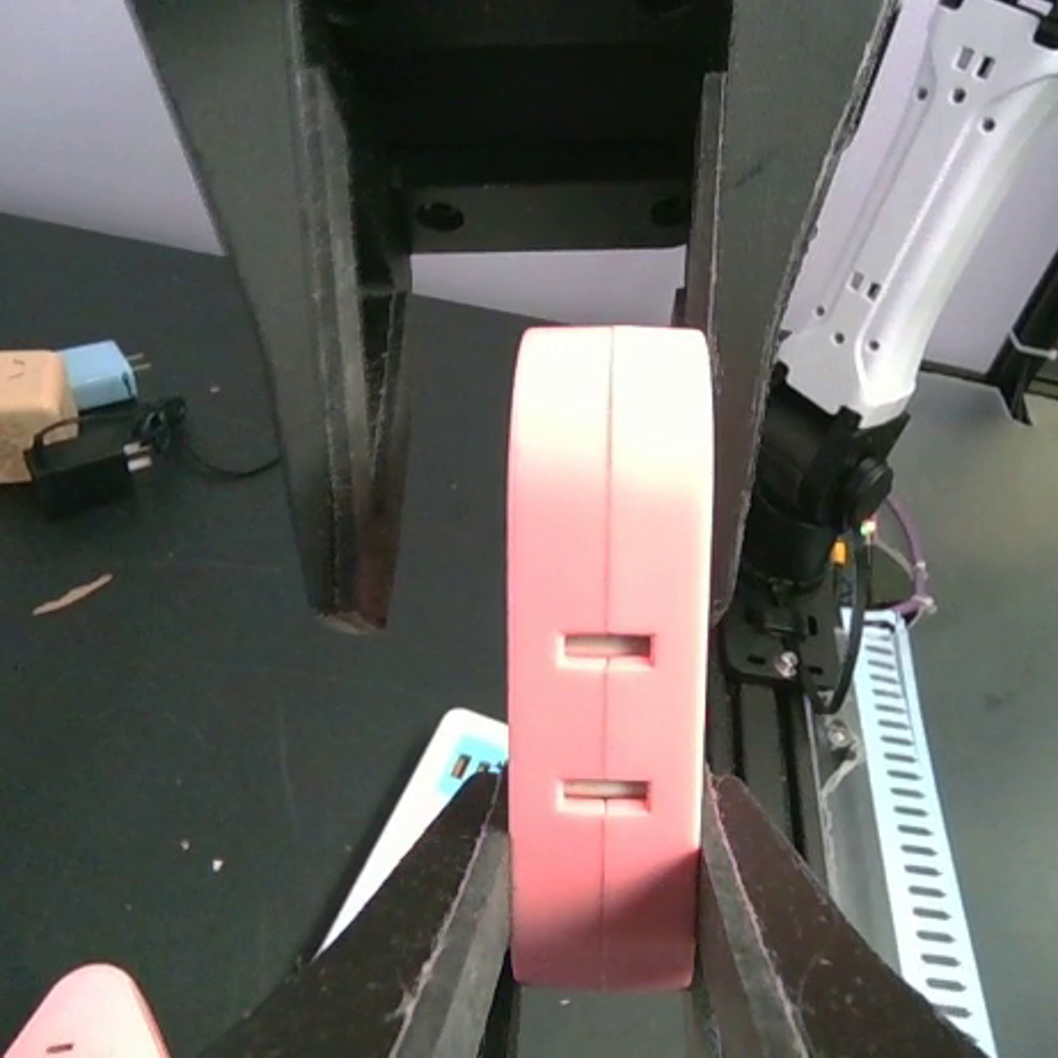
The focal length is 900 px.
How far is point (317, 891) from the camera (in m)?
0.392
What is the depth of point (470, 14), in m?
0.114
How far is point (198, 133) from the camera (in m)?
0.100
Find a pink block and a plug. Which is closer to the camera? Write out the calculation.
Pink block: at (612, 404), depth ≈ 7.4 cm
Plug: at (3, 395), depth ≈ 49.9 cm
Compare the depths: 7.4 < 49.9
Closer: pink block
